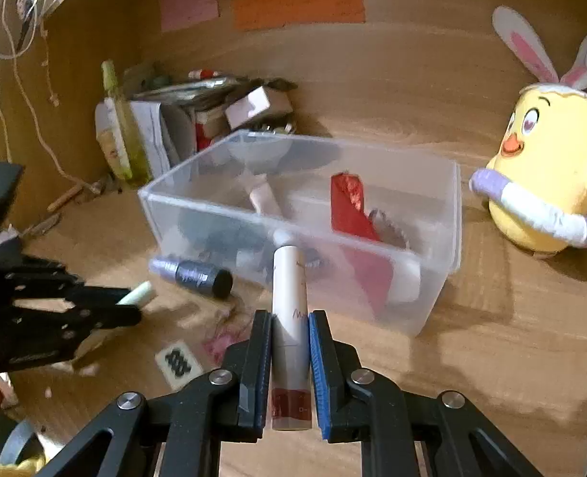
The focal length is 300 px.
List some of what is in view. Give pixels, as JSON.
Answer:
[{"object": "clear plastic bin", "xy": [436, 226]}, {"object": "yellow plush chick", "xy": [546, 169]}]

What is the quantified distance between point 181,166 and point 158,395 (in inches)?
8.34

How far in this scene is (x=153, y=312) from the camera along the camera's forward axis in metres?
0.230

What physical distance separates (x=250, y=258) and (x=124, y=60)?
1.808 feet

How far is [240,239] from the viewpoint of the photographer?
8.61 inches

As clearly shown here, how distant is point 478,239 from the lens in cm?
27.2

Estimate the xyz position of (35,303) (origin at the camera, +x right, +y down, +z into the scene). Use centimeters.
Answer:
(-29.8, 7.2, 24.1)

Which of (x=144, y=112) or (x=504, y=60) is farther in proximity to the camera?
(x=144, y=112)

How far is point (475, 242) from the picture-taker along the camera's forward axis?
0.270 metres

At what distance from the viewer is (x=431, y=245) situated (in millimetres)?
273

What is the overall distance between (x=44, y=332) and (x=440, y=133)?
0.461 m

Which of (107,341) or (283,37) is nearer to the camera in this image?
(107,341)

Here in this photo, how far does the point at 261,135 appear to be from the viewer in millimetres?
337

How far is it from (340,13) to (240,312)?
0.386m

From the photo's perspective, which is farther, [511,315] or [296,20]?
[296,20]

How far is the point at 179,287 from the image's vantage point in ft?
0.833

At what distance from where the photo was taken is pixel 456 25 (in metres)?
0.252

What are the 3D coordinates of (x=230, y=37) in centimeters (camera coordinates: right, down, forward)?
(-10.0, -33.2, 39.9)
